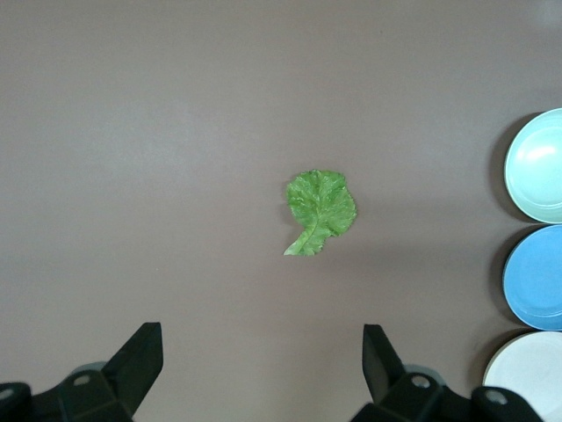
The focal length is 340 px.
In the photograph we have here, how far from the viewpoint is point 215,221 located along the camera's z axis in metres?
0.61

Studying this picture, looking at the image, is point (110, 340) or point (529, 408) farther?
point (110, 340)

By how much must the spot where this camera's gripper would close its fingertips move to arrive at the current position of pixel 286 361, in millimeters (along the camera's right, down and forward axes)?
(16, 214, 474)

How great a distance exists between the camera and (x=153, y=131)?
1.924 ft

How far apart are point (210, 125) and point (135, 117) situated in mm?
129

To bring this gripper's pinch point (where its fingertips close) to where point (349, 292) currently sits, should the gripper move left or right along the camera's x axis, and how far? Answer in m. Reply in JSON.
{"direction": "right", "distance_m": 0.132}

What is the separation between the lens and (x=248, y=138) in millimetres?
591

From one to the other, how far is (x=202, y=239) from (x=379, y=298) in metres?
0.34

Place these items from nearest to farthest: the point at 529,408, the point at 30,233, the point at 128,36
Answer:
the point at 529,408, the point at 128,36, the point at 30,233

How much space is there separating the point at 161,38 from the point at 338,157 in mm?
362

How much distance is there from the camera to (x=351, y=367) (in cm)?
64.2

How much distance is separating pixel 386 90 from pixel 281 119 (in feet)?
0.62

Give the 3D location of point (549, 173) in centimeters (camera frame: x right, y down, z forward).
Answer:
(46.6, -7.2, 59.2)

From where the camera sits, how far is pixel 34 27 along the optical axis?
0.56 meters

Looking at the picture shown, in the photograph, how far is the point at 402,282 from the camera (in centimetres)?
62.4

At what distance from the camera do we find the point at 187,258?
61.3 cm

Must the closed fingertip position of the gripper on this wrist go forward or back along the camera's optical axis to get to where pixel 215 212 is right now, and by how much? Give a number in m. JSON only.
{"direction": "forward", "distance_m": 0.440}

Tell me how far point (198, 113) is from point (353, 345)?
1.655 feet

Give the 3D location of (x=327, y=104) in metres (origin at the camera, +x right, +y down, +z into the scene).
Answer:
(0.076, -0.191, 0.586)

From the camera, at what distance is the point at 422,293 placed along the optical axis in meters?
0.63

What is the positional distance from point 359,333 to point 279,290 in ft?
0.56

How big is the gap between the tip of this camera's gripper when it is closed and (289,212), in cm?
44.8

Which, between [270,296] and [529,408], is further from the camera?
[270,296]

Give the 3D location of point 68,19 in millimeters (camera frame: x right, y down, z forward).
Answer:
(-358, -325, 563)

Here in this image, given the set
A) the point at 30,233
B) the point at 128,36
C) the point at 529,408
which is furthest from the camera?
the point at 30,233

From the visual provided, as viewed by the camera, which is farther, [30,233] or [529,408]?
[30,233]

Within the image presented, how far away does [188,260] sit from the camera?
2.013 ft
